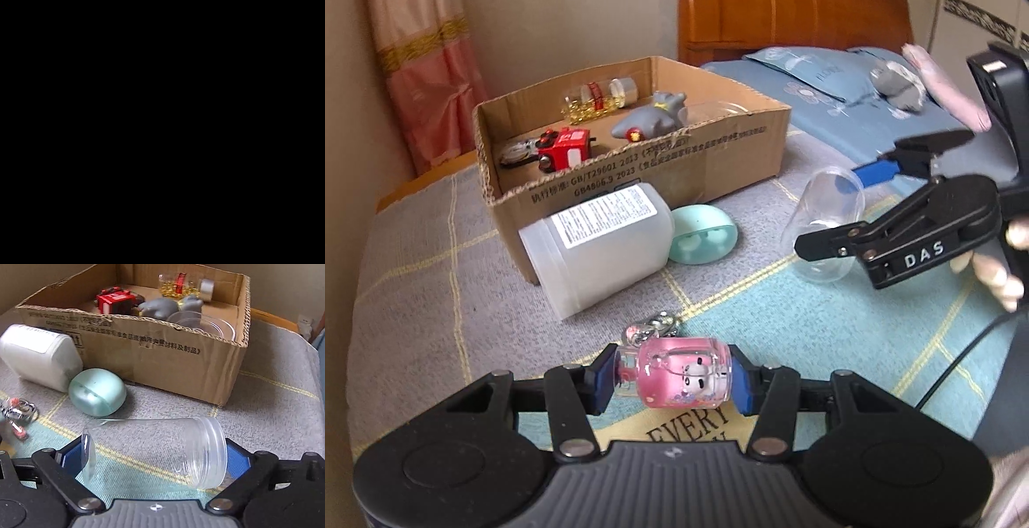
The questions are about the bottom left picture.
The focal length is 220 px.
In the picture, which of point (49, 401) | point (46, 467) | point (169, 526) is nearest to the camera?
point (169, 526)

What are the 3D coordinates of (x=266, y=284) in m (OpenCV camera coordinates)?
(0.511, -0.533, 0.897)

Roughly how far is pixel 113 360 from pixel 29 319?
0.11 meters

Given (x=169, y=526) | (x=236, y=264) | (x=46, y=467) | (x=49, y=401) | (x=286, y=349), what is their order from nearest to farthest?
(x=169, y=526) → (x=46, y=467) → (x=49, y=401) → (x=286, y=349) → (x=236, y=264)

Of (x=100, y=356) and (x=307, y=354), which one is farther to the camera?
(x=307, y=354)

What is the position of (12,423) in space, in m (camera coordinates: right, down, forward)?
(-0.152, 0.030, 0.190)

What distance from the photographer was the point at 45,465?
74 mm

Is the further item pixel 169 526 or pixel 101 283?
pixel 101 283

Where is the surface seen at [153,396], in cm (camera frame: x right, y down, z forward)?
(-1.0, 0.1, 23.0)

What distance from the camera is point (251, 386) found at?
0.816 ft

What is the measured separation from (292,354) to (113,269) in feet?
1.15

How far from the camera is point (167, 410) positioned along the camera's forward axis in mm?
219

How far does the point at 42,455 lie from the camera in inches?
3.29

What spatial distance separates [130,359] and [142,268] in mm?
260

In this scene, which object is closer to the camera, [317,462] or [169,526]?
[169,526]

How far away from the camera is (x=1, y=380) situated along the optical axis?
0.765 ft

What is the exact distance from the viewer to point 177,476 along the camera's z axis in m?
0.17

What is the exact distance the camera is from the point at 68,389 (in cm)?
21.8

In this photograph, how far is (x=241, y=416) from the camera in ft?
0.71

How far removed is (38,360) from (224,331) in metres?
0.18

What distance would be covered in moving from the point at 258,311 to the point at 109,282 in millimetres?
295

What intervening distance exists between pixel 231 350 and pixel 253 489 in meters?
0.13

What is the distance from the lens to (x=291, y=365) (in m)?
0.28
